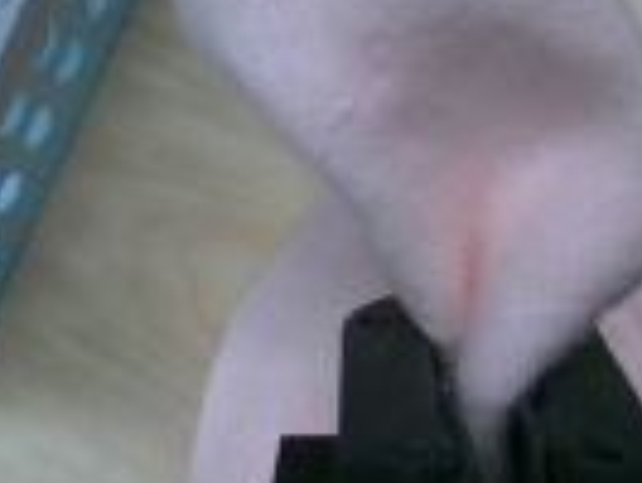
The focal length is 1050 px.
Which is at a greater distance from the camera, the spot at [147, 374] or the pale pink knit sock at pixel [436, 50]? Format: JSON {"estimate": "spot at [147, 374]"}
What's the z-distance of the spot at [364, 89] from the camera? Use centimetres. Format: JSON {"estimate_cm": 8}
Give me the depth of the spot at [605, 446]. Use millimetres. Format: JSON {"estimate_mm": 78}
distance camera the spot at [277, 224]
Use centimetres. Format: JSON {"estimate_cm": 24}
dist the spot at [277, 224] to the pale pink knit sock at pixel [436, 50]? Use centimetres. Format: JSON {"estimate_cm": 16}
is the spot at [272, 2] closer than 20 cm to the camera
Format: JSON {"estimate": true}
